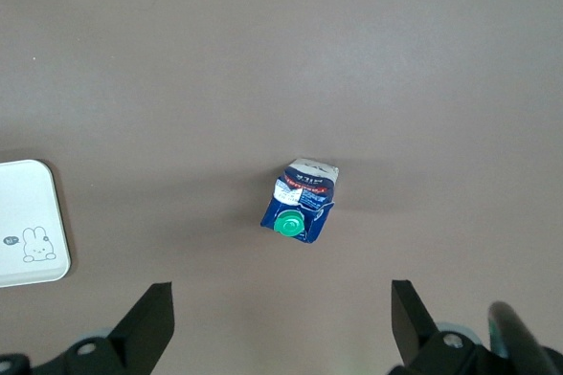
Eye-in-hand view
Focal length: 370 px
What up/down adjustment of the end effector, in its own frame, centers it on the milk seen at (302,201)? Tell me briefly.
It's 2.8cm down in the gripper's frame.
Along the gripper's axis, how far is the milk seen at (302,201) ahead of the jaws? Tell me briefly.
Approx. 26.6cm.
